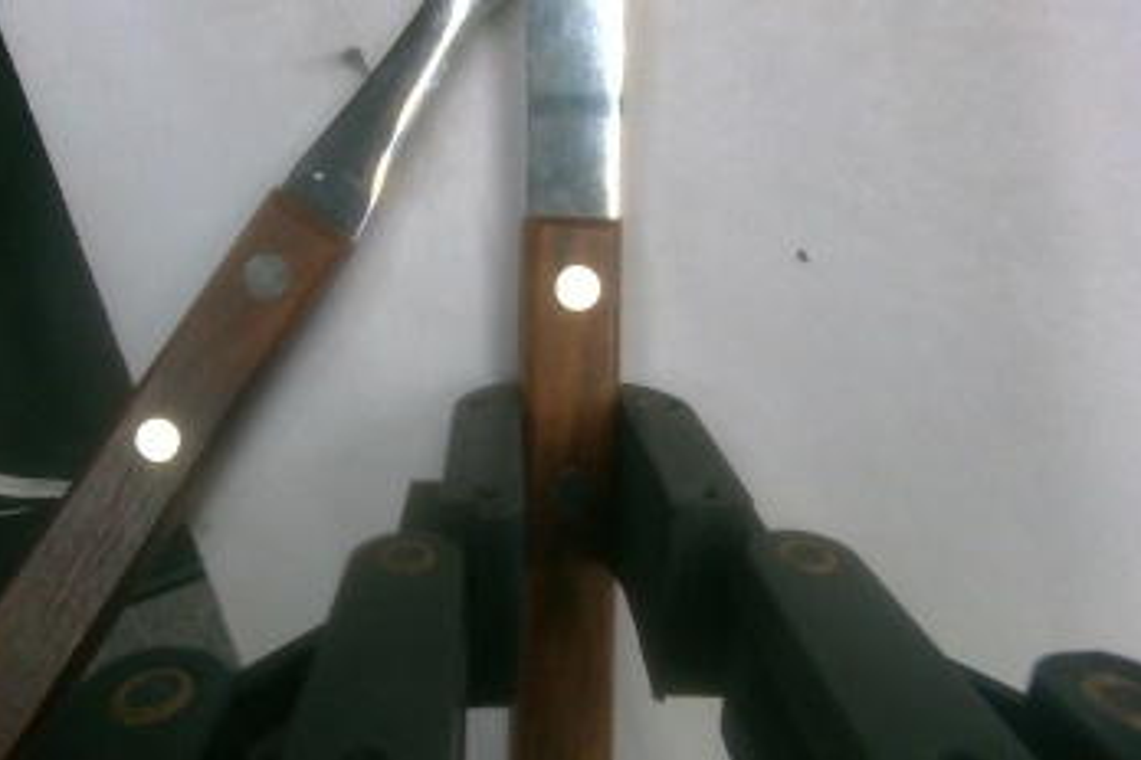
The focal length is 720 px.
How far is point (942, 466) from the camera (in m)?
0.121
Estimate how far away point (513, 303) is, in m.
0.111
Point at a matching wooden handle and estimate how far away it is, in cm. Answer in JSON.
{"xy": [27, 650], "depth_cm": 8.4}
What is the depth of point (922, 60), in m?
0.112
